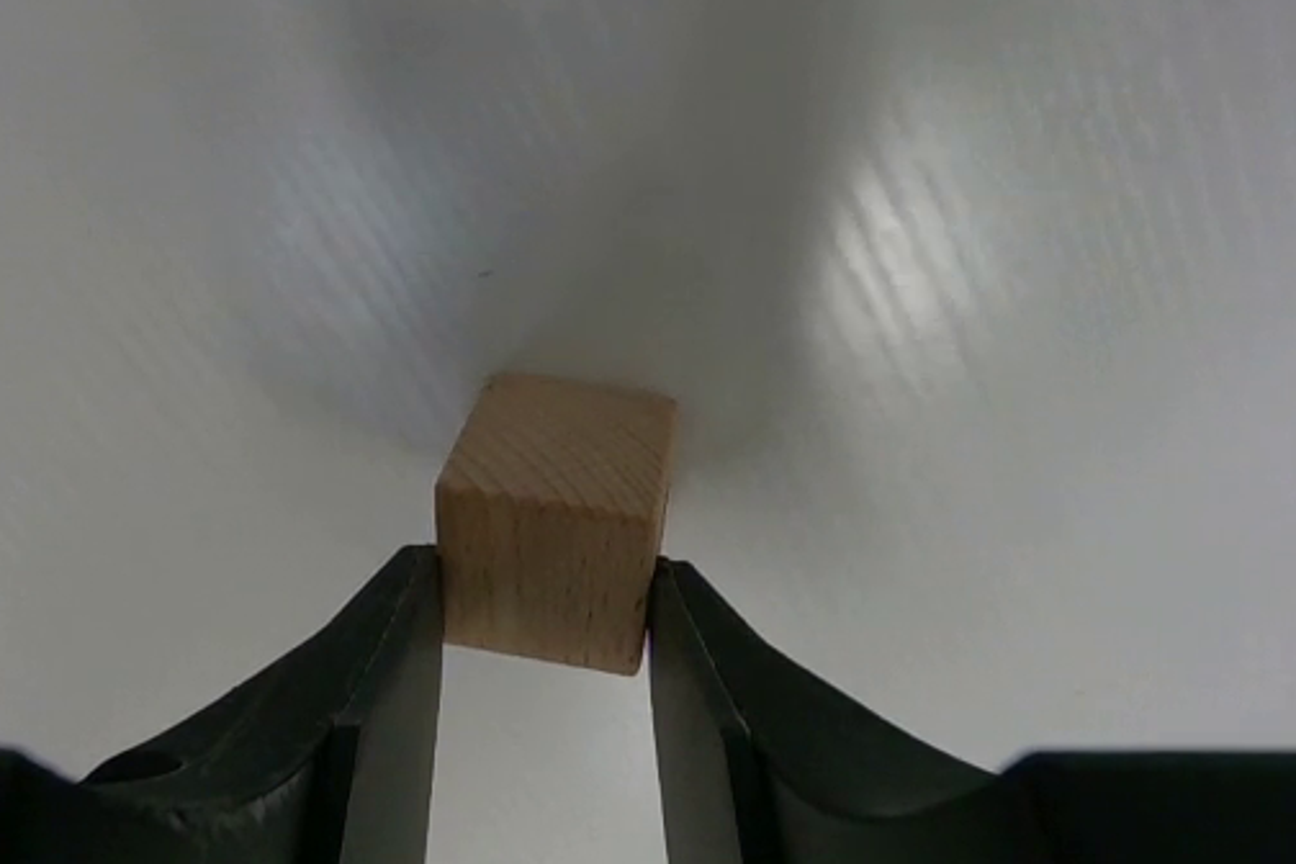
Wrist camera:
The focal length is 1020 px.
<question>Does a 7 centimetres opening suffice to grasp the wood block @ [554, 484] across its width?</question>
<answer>Yes</answer>
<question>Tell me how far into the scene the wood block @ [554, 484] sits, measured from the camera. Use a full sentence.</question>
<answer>The camera is separated from the wood block @ [554, 484] by 13.3 centimetres.</answer>
